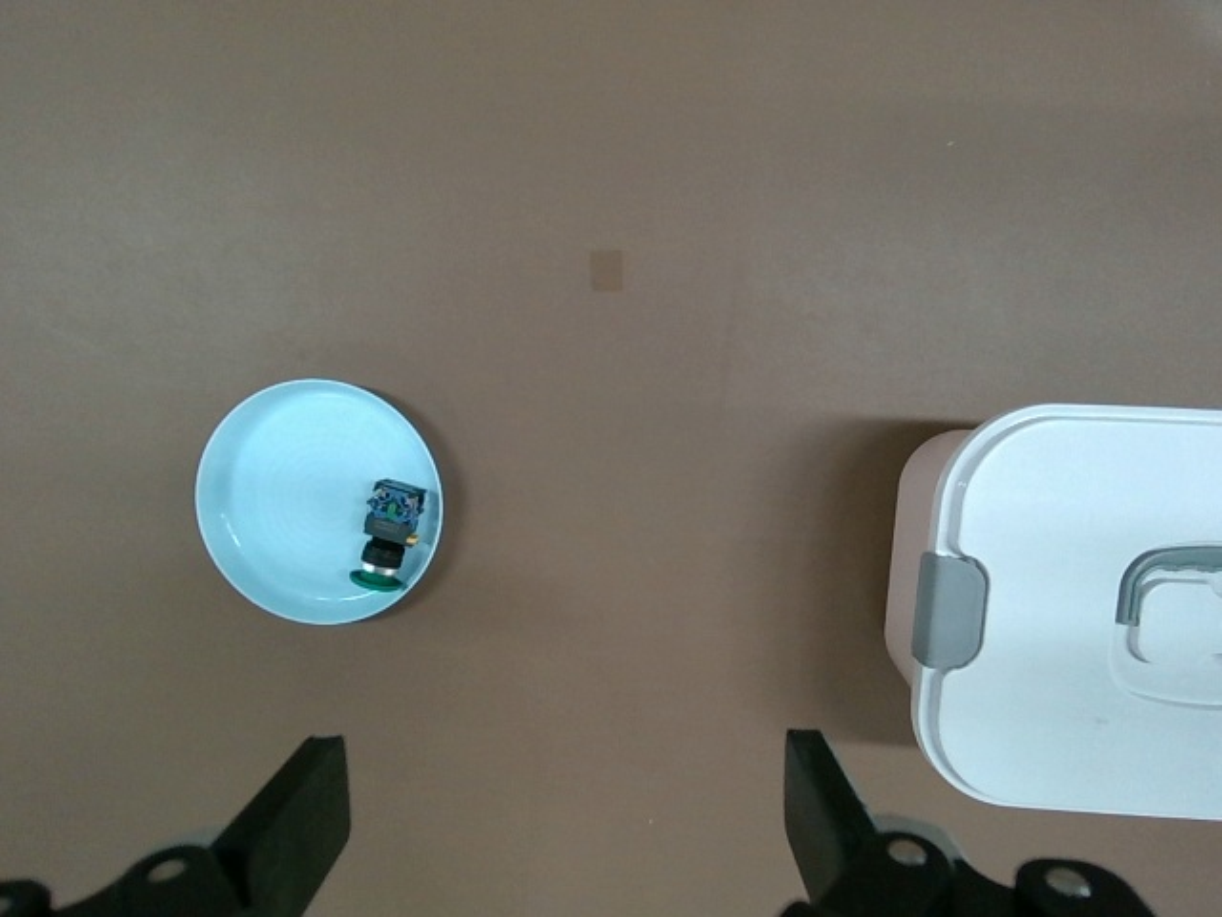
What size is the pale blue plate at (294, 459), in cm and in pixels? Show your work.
Real span ≈ 18.4 cm
Opposite edges: (195, 502), (442, 502)
Apparent span = 442 - 195 = 247 px
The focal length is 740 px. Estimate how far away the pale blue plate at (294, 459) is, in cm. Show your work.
Distance from the camera = focal length * real span / apparent span = 740 * 18.4 / 247 = 55.1 cm
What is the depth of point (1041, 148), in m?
0.524
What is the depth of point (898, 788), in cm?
58.3
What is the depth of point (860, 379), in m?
0.546
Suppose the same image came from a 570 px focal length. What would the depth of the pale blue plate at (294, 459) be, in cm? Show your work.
Distance from the camera = focal length * real span / apparent span = 570 * 18.4 / 247 = 42.5 cm
